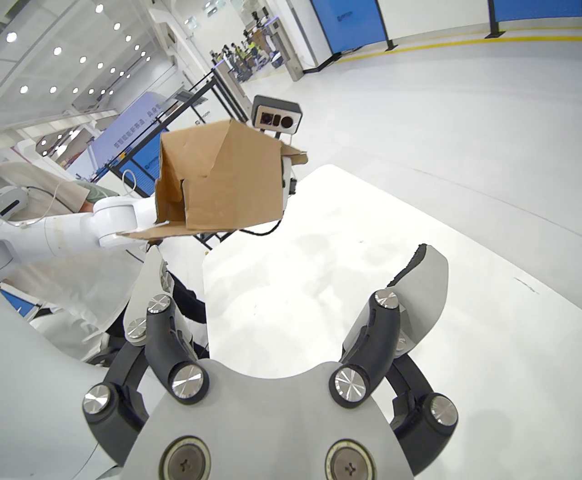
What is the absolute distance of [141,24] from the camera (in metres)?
4.67

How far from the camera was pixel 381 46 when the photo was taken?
316.4cm

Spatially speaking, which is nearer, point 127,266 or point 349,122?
point 127,266

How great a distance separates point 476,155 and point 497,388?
147.3 centimetres

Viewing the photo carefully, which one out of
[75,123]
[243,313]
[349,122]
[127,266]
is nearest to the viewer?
[243,313]

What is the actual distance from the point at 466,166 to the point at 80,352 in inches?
89.57

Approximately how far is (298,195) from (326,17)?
13.826 ft

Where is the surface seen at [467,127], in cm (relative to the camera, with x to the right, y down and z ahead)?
(128.4, -71.1, 134.9)

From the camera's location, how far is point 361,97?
2441 millimetres

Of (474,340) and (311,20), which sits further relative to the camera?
(311,20)

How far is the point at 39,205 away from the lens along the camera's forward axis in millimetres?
658

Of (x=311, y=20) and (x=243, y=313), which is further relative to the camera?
(x=311, y=20)

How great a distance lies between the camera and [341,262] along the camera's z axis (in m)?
0.50

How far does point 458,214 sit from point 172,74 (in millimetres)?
6289

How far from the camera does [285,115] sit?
302 millimetres

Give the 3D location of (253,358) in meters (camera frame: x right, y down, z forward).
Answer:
(-0.047, 0.269, 0.474)

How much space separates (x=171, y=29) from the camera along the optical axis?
4.63 m

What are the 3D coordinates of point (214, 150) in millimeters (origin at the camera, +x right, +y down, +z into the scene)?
(-44, -60, 158)

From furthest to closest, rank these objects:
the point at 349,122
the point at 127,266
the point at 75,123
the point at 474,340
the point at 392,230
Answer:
the point at 75,123
the point at 349,122
the point at 127,266
the point at 392,230
the point at 474,340

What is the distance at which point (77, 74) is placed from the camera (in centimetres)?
463.3

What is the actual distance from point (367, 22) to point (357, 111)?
1.72 metres

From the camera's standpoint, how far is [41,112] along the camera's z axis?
14.993ft

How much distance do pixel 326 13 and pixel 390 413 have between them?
4.73 m
